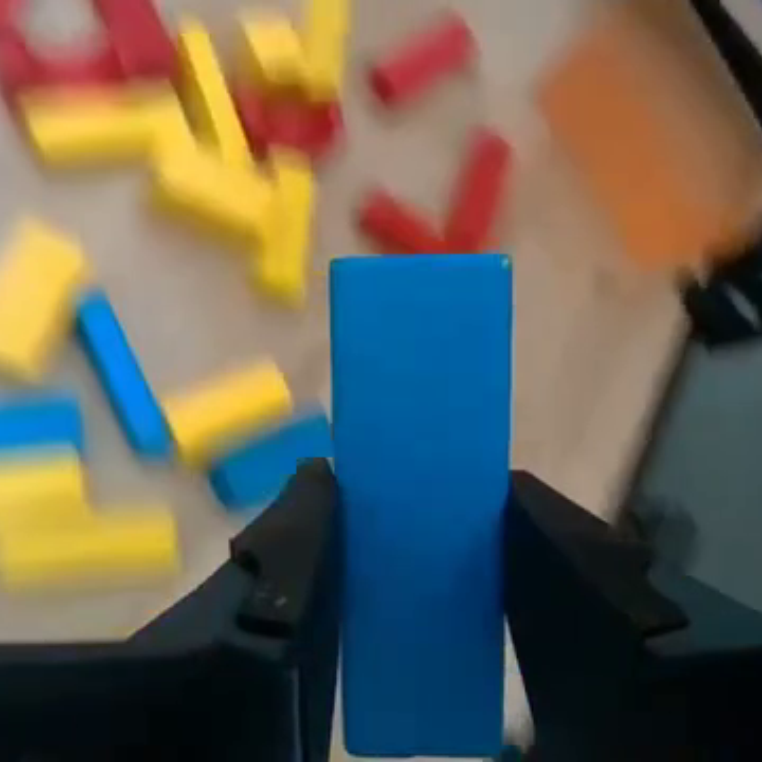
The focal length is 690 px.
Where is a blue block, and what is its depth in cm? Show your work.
Location: (100, 331)
Opposite edges: (82, 296), (161, 458)
Size in the image = sqrt((161 - 82)^2 + (458 - 296)^2) = 180 px
Real size: about 8.1 cm
Distance = focal length * real size / size in the image = 690 * 8.1 / 180 = 31.1 cm
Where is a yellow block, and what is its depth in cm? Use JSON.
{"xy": [15, 327], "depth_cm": 28.6}
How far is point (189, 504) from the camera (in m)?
0.336
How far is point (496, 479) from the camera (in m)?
0.096
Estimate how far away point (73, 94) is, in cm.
32.9
